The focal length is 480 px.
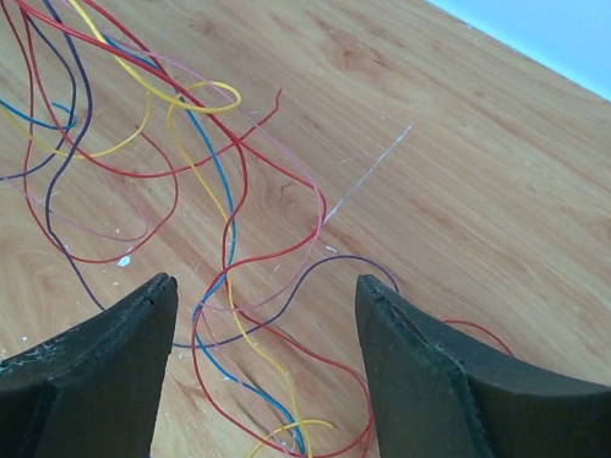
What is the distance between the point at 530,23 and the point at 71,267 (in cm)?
54.1

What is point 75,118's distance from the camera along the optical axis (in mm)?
431

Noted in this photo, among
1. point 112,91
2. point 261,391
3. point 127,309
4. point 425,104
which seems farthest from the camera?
point 425,104

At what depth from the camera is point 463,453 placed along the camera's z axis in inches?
2.75

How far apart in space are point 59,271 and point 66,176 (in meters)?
0.093

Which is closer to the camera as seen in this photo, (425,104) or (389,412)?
(389,412)

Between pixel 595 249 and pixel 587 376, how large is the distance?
11.4 cm

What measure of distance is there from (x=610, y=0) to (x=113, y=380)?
57.8 cm

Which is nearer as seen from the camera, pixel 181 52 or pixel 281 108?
pixel 281 108

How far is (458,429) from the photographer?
71 mm

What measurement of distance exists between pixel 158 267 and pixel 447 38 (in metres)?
0.419

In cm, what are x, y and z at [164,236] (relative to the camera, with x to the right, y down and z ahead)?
(-11.2, 0.6, 37.0)

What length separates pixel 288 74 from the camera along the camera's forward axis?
493mm

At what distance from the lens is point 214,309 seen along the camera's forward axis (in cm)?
34.1

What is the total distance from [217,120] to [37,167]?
6.42 inches

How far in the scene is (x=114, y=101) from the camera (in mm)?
448

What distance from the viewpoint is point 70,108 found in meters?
0.437

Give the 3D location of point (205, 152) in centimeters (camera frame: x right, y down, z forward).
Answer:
(-9.1, -6.9, 42.3)

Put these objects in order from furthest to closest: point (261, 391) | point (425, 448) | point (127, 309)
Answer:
point (261, 391) → point (127, 309) → point (425, 448)

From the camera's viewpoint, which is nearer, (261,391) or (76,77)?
(261,391)

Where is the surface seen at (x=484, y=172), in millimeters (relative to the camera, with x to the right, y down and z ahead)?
(161, -52, 443)

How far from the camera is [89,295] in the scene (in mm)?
336

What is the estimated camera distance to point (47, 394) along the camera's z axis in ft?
0.209
